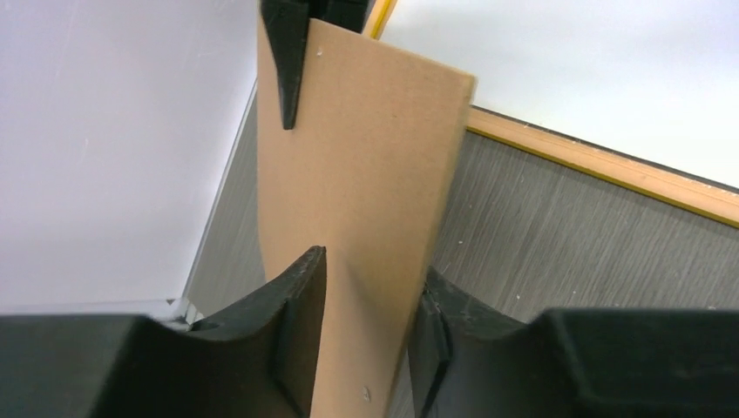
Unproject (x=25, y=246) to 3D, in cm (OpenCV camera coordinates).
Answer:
(-44.9, 4.5, 48.7)

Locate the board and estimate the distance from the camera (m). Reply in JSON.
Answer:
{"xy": [366, 157], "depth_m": 0.131}

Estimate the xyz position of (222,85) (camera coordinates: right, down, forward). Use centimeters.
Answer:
(-23.1, -19.9, 59.3)

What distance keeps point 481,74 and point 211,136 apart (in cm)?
43.8

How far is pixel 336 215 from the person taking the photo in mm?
165

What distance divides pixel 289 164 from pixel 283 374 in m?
0.179

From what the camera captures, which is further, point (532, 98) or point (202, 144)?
point (202, 144)

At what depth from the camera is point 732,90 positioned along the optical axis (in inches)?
10.32

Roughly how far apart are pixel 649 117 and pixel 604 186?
0.061 metres

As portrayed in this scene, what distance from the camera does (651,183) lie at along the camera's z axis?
27.4cm

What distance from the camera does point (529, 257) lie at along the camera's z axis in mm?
331

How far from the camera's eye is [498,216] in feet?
1.152

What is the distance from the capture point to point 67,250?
0.523m

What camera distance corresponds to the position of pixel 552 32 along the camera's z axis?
344 mm

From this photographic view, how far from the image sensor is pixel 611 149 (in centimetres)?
30.2

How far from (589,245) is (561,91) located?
5.38 inches

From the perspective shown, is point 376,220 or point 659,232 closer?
point 376,220

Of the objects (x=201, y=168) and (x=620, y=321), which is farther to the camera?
(x=201, y=168)
